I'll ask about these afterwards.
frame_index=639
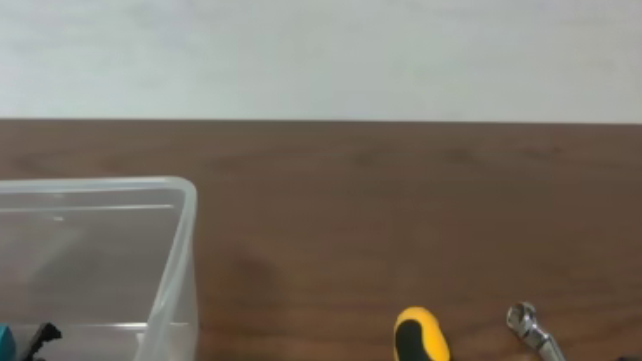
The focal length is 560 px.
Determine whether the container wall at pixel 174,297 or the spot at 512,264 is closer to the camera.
I'd say the container wall at pixel 174,297.
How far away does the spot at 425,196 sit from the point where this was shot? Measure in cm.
47.6 cm or so.
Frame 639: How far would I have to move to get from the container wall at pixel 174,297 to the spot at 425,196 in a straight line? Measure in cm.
About 29.6 cm.
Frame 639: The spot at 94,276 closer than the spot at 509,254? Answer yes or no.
Yes
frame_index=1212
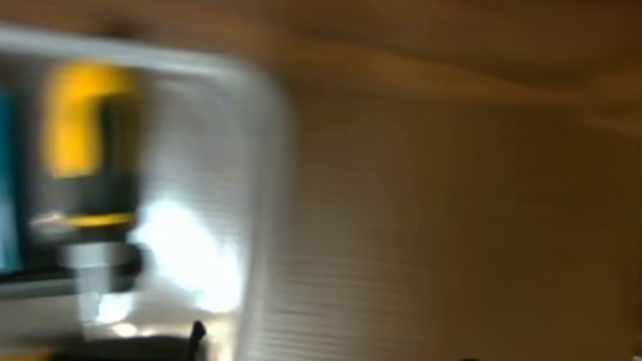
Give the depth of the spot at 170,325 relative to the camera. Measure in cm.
Roughly 27.4 cm.
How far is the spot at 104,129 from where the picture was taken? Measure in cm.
Roughly 24.0 cm.
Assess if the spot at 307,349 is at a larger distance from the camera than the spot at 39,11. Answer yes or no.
Yes
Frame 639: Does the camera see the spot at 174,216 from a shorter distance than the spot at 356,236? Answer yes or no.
Yes
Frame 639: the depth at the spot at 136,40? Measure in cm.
Its depth is about 59.3 cm.
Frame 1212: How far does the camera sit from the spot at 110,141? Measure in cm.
Roughly 24.5 cm from the viewpoint.
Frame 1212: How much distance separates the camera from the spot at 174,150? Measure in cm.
25.2 cm.
